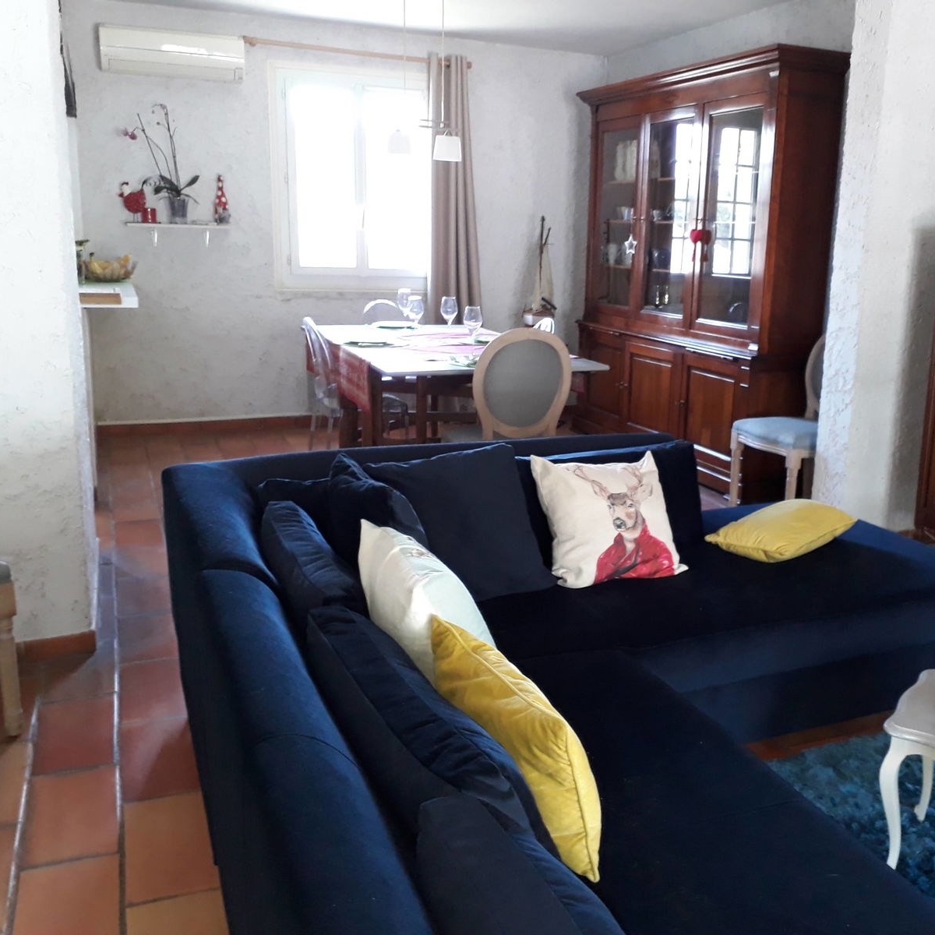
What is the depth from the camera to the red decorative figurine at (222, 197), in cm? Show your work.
Edge pixels: (221, 174), (221, 225)
Physical size parallel to the image plane ≈ 30.5 cm
Size in the image = 225 - 174 = 51 px
Focal length ≈ 970 px
Distance = focal length × physical size / size in the image = 970 × 30.5 / 51 = 580.1 cm
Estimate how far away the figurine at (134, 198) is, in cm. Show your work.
Edge pixels: (143, 181), (142, 218)
Physical size parallel to the image plane ≈ 22.2 cm
Size in the image = √((143 - 142)² + (218 - 181)²) = 37 px
Distance = focal length × physical size / size in the image = 970 × 22.2 / 37 = 582.0 cm
